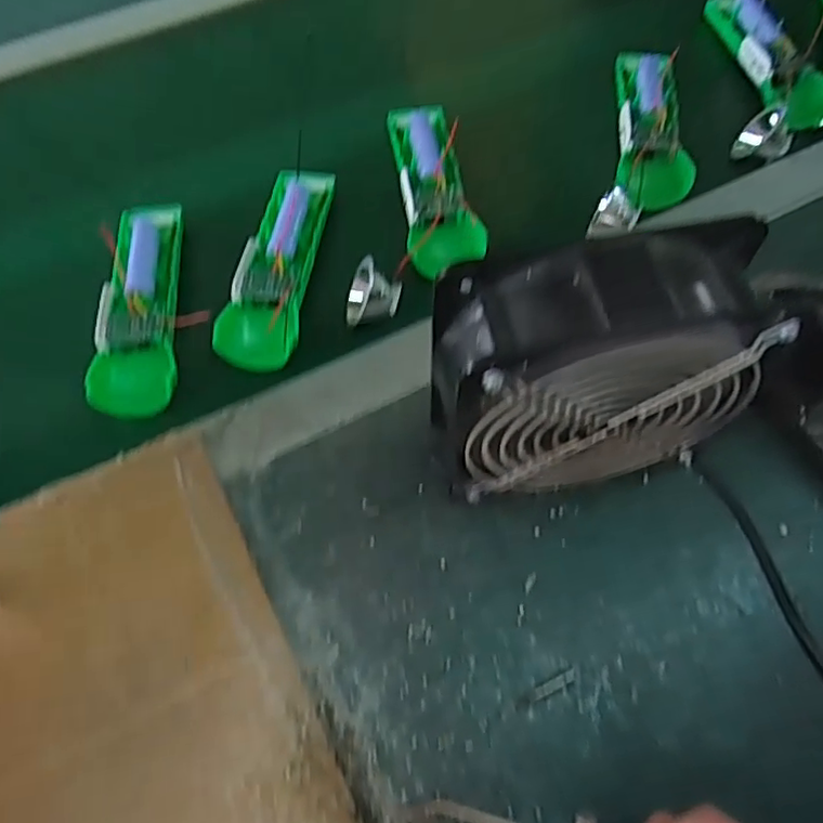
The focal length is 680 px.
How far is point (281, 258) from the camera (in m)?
0.450
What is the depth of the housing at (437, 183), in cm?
47.9
